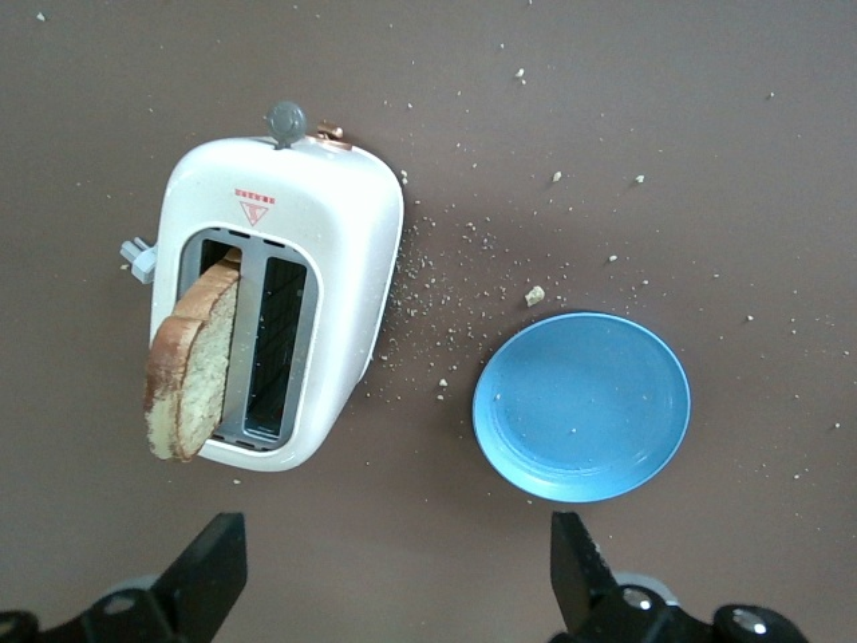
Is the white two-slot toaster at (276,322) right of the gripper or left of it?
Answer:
Left
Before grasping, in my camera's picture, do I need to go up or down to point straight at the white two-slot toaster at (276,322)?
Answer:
Up
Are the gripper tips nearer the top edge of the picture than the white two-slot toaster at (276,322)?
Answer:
No
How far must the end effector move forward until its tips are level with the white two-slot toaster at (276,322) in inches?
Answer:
7.9 inches
